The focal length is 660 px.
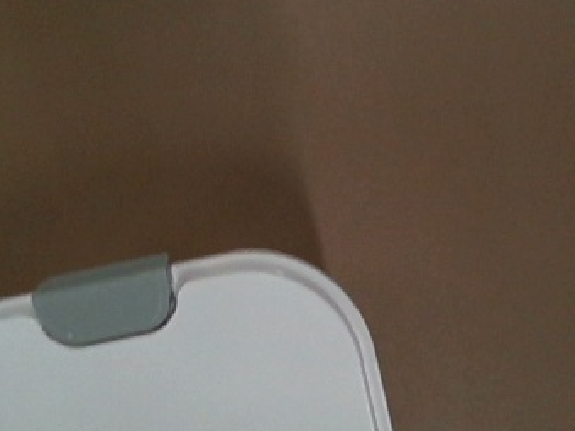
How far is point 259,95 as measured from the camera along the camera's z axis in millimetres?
458

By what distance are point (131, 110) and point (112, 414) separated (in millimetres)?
225

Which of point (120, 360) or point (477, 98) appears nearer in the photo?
point (120, 360)

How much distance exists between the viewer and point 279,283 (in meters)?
0.306

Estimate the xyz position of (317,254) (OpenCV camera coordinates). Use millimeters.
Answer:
(21, 27, 460)

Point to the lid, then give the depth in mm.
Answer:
[240, 359], 309 mm

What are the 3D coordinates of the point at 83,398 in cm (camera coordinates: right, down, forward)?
(-9.6, 8.7, 31.4)

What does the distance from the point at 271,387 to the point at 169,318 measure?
58 mm

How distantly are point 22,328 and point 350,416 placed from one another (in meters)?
0.160

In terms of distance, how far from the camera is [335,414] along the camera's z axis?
309mm

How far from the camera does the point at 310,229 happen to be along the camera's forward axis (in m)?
0.460

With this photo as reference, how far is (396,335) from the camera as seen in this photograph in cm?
46.0

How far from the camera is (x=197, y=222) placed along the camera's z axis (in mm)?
464

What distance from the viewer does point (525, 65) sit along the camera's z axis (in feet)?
1.467

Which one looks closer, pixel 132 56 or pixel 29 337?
pixel 29 337

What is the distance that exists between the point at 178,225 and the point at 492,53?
250mm

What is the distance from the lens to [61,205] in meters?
0.468

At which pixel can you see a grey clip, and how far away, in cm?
[105, 300], 30.7 cm
